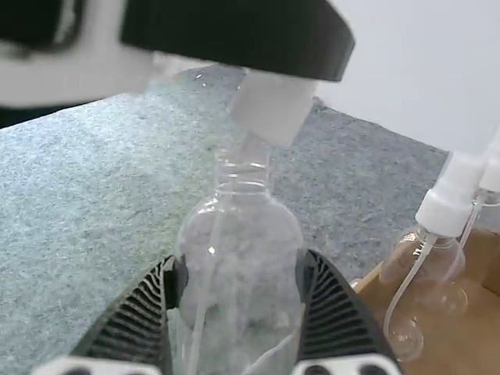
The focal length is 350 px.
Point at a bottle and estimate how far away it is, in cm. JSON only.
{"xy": [240, 273], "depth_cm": 11.8}
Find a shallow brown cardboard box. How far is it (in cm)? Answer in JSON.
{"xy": [461, 344], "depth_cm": 29.4}
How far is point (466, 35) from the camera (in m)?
0.425
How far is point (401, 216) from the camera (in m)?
0.413
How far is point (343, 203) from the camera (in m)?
0.427
